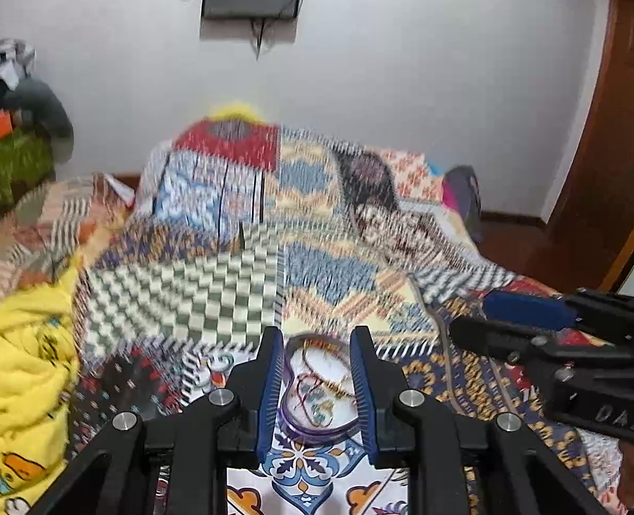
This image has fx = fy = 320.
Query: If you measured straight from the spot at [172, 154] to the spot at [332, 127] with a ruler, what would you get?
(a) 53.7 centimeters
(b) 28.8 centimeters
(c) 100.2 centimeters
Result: c
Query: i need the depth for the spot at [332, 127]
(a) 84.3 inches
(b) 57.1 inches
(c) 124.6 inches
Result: b
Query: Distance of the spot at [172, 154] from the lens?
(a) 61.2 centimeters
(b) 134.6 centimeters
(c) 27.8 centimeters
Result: a
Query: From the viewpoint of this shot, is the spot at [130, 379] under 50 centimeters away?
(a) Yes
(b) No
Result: a
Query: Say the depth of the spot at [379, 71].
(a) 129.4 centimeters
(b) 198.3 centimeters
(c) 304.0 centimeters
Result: a
